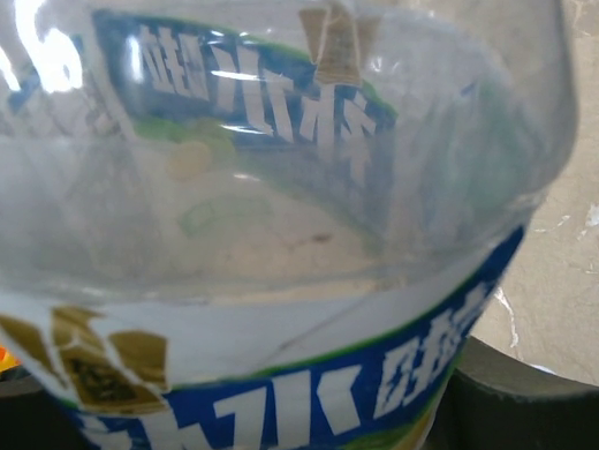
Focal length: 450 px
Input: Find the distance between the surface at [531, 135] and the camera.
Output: Approx. 27.0 cm.
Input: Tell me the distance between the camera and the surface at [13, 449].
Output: Approx. 6.4 cm.
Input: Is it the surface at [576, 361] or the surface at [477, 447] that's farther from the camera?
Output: The surface at [576, 361].
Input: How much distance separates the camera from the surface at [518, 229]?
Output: Approx. 26.0 cm.
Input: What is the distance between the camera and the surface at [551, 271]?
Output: Approx. 24.6 cm.
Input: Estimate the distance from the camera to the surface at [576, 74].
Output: Approx. 28.1 cm.
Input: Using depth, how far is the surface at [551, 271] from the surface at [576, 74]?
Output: Approx. 13.5 cm.
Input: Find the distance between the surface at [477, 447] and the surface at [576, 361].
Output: Approx. 19.6 cm.
